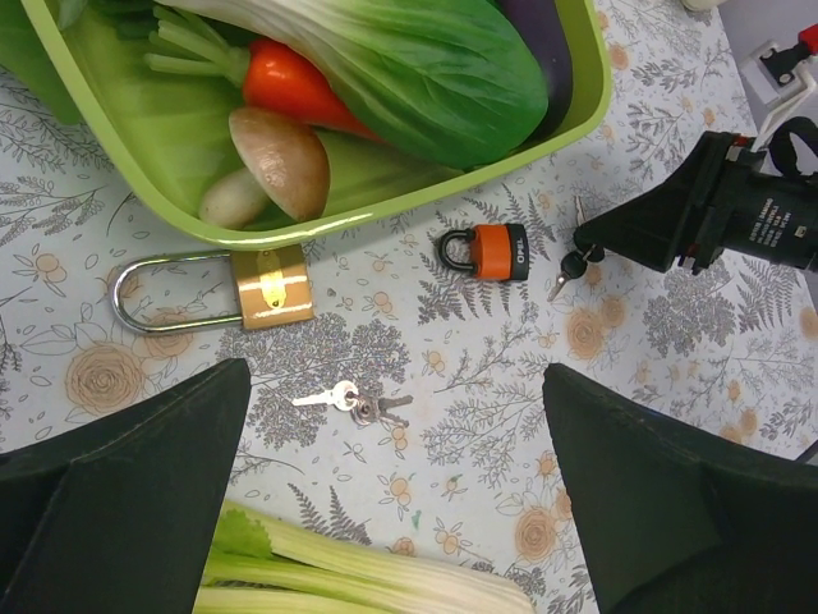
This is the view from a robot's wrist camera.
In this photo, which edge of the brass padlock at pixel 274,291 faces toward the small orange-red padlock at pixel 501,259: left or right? right
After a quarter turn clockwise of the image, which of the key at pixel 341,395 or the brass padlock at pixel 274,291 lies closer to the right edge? the brass padlock
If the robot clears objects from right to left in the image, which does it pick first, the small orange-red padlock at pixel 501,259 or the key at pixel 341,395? the small orange-red padlock
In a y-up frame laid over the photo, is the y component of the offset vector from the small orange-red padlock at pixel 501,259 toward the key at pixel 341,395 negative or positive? negative
